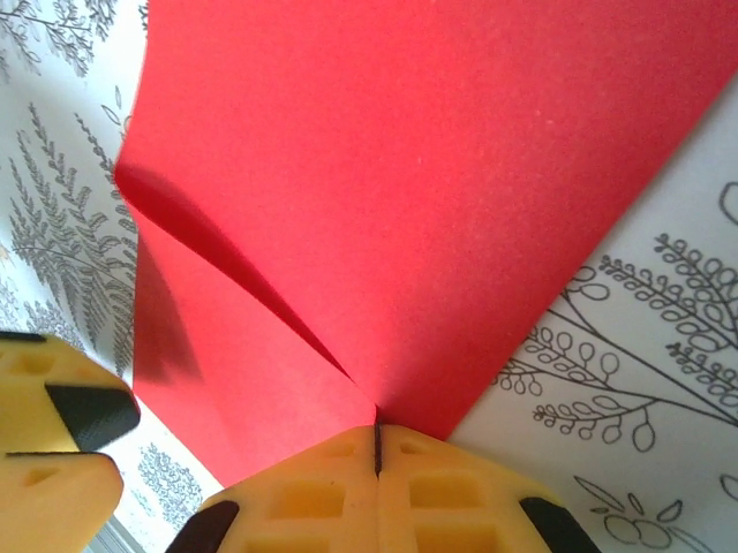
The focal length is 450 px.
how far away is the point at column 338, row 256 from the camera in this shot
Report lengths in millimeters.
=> 83 millimeters
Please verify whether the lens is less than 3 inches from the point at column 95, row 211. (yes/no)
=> no
